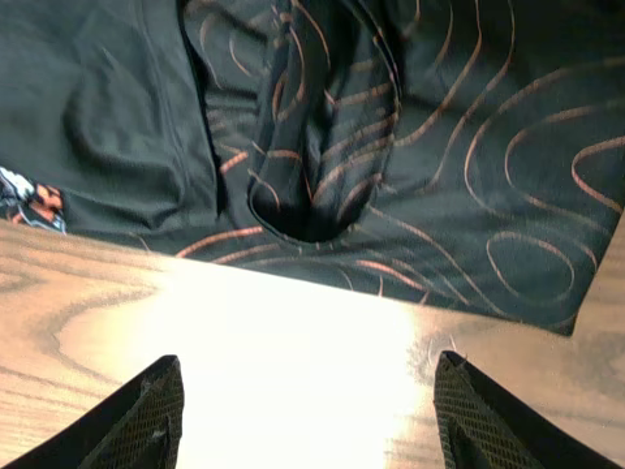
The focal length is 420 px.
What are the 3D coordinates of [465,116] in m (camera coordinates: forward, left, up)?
(0.206, -0.075, 0.057)

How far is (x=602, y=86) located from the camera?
0.640ft

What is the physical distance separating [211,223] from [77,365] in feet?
0.465

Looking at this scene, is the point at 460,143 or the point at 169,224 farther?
the point at 169,224

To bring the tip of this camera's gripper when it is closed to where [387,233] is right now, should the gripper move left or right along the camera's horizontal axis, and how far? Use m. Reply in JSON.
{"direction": "right", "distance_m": 0.041}

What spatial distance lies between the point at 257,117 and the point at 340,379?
15.7 centimetres

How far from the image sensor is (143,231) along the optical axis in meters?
0.235

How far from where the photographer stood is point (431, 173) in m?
0.216

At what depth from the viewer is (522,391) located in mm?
238

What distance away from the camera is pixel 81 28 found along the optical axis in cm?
22.0

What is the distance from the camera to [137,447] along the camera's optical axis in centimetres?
7.3

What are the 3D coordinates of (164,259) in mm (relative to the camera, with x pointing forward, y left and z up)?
(249, 87, -15)

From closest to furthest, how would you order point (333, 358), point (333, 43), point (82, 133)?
point (333, 43) < point (82, 133) < point (333, 358)

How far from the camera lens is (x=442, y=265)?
22.7cm

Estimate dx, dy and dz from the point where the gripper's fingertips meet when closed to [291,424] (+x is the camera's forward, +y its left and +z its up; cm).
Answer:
(17.0, 1.2, -8.4)

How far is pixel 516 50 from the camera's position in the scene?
19.5 centimetres

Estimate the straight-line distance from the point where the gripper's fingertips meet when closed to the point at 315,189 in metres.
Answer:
0.141

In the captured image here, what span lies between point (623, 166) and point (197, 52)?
217 mm

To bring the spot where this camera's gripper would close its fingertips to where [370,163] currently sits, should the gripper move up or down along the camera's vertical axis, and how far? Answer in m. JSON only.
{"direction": "up", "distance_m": 0.071}

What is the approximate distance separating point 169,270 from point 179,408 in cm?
16.6

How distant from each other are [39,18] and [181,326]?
188 millimetres

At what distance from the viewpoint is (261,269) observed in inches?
9.50

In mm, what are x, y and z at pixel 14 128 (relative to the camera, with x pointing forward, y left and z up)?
(227, 163, 58)

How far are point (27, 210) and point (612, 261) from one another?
0.318 m

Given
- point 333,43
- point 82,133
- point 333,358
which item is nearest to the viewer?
point 333,43

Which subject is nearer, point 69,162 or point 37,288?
point 69,162

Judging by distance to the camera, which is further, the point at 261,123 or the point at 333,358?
the point at 333,358
